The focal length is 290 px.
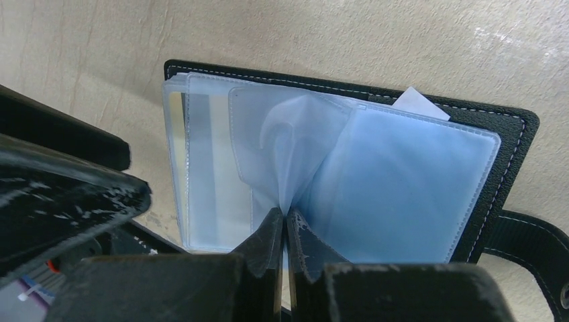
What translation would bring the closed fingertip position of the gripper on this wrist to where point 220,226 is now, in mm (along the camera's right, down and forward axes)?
(-36, 7, 10)

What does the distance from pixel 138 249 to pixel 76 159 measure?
0.497 feet

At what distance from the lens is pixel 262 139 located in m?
0.132

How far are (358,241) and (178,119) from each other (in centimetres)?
10.2

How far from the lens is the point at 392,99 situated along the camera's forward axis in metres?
0.112

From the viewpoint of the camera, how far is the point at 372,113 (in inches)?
4.44

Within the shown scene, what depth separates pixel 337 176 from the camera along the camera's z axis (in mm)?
126

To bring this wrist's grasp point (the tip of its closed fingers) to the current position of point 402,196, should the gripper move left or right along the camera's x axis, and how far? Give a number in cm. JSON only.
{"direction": "right", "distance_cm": 4.7}

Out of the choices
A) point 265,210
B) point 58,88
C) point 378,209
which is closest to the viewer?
point 378,209

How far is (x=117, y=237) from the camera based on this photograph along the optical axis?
220mm

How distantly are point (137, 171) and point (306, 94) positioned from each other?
0.130m

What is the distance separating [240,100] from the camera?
0.423 ft

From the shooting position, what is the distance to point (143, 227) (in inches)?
8.32

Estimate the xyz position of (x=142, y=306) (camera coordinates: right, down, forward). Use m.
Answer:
(-0.015, 0.015, 0.030)

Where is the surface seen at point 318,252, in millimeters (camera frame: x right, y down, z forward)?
(8, 26, 85)

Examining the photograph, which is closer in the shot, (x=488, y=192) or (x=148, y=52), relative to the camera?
(x=488, y=192)

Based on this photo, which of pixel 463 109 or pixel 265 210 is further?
pixel 265 210

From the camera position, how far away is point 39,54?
180mm

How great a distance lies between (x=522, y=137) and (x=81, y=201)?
14.9 cm

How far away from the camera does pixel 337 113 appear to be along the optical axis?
4.67 inches

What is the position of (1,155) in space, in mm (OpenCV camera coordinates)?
(-72, -2, 72)

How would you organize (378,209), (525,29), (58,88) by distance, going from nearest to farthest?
(525,29)
(378,209)
(58,88)

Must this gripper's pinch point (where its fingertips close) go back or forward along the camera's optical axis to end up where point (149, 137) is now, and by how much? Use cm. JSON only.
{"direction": "forward", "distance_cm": 2.5}

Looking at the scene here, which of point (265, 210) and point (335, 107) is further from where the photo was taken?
point (265, 210)

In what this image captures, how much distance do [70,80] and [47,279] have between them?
0.735 ft

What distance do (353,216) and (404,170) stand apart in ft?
0.098

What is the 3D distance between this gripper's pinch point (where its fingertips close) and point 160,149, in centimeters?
8.7
